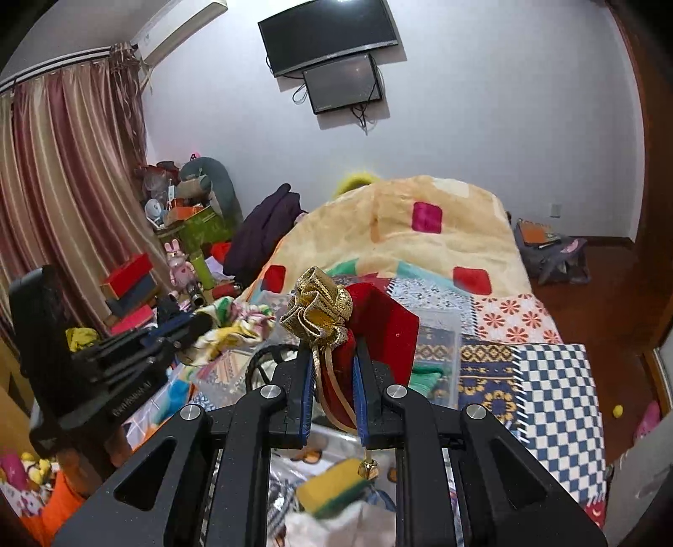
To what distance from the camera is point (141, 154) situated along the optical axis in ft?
5.195

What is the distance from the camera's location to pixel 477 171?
122.5 cm

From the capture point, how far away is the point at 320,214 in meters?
0.835

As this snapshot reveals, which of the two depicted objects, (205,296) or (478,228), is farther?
(205,296)

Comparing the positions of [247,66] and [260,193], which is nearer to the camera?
[247,66]

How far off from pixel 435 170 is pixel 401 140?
0.837ft

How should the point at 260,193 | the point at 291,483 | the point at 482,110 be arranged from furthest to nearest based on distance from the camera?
the point at 260,193 > the point at 482,110 > the point at 291,483

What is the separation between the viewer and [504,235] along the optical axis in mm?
597

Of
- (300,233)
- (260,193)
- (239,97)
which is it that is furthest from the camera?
(260,193)

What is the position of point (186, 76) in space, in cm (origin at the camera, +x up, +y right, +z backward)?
(150.7, -105.6, -126.6)

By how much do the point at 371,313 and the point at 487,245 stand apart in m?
0.598

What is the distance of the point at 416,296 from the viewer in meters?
0.444

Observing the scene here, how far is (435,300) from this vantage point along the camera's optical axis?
43.4 cm

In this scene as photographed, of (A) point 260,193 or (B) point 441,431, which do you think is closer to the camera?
(B) point 441,431

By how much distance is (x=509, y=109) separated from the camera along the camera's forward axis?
92.8 cm

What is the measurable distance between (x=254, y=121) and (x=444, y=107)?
1.158 metres

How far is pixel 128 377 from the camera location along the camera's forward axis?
11.2 centimetres

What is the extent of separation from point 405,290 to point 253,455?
43.0 cm

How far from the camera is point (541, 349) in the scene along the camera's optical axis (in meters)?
0.247

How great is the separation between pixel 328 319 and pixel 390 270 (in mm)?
435

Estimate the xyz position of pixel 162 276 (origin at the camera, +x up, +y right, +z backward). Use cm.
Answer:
(1.8, -119.0, -158.9)

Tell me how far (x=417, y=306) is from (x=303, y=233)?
502mm

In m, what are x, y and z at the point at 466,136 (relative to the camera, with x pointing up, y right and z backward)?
(0.787, 0.756, -1.127)
